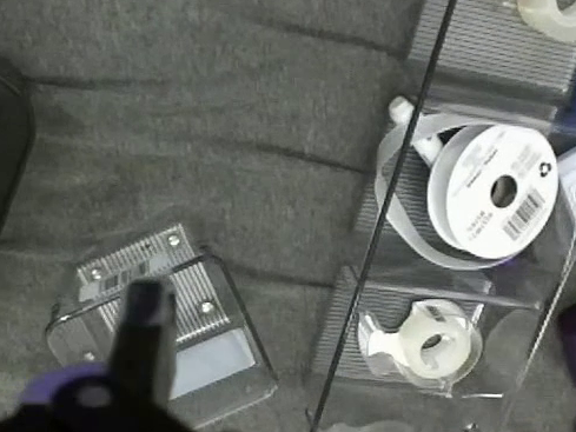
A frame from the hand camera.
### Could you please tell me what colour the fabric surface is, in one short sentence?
The fabric surface is grey.

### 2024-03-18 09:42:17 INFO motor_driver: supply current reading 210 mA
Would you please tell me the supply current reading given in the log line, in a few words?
210 mA

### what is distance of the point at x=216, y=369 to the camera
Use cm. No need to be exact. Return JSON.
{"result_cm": 55}

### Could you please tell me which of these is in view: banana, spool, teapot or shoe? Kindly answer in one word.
Spool

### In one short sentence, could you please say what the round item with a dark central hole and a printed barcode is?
It is a spool of ribbon.

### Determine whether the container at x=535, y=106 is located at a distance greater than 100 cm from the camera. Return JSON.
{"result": false}

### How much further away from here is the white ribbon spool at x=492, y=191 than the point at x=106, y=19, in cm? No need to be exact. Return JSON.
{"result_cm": 7}

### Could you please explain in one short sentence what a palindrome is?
A palindrome is a word or phrase that reads the same forwards and backwards.

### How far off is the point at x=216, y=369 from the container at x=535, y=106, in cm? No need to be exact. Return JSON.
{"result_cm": 26}

